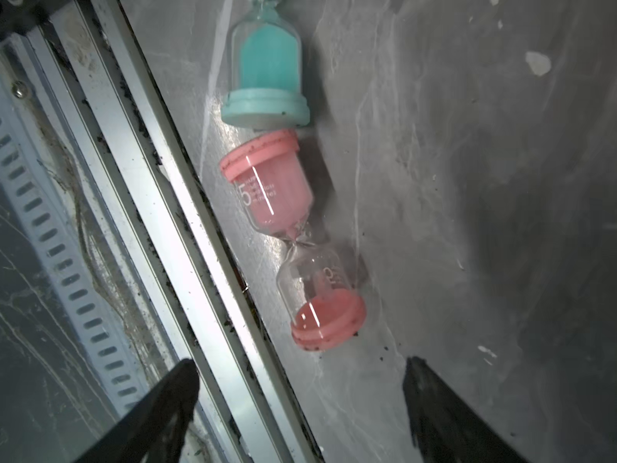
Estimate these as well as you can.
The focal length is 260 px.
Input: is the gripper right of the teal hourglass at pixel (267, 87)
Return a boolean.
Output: true
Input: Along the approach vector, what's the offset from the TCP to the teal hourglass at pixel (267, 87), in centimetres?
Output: 6.2
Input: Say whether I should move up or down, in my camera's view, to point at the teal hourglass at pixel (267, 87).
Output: up
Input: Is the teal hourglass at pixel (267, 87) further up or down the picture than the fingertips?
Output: up
